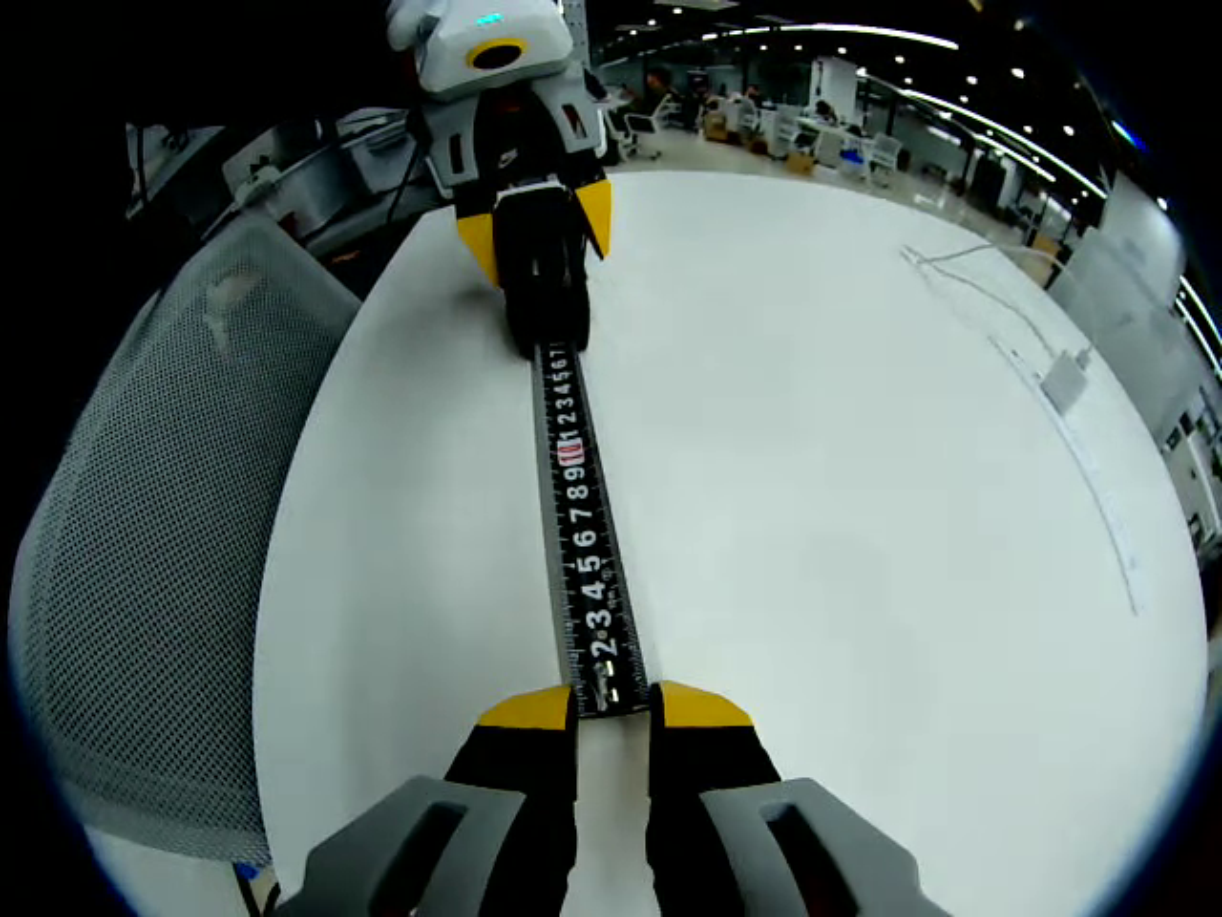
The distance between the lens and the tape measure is 13 cm.
